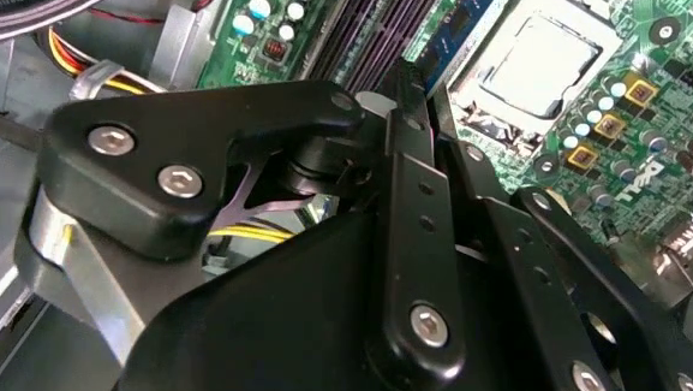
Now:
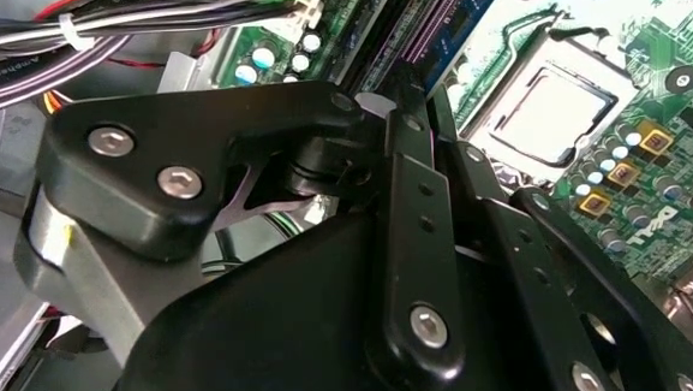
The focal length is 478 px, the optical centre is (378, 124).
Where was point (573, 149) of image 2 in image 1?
[560, 101]
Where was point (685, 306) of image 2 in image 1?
[673, 263]
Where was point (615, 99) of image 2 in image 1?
[600, 49]
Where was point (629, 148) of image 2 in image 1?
[615, 100]
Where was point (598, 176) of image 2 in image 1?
[585, 128]
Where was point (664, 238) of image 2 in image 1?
[652, 195]
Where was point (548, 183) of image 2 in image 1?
[537, 137]
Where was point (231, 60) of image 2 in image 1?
[229, 13]
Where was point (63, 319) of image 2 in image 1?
hidden
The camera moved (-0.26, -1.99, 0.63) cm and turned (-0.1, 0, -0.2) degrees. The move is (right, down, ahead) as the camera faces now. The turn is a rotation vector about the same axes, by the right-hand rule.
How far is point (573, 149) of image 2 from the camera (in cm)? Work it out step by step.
Match in image 1: (560, 101)
Lens distortion: small
Corrected for the turn = (560, 101) rotated by (0.1, 0, 0.2) degrees = (560, 101)
Disparity in y = 101 - 149 = -48 px
Pixels from centre = 101 - 124 = -23 px
Depth = (focal length · move down - pixels from centre · move ahead) / disparity = (478 · (-1.99) - (-23) · 0.63) / (-48) = (-951.22 - (-14.49)) / (-48) = -936.73 / (-48) = 19.5 cm
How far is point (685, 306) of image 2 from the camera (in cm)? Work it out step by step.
Match in image 1: (673, 263)
Lens distortion: small
Corrected for the turn = (673, 263) rotated by (0.1, 0, 0.2) degrees = (672, 263)
Disparity in y = 263 - 306 = -43 px
Pixels from centre = 263 - 124 = 139 px
Depth = (focal length · move down - pixels from centre · move ahead) / disparity = (478 · (-1.99) - 139 · 0.63) / (-43) = (-951.22 - 87.57) / (-43) = -1038.79 / (-43) = 24.2 cm
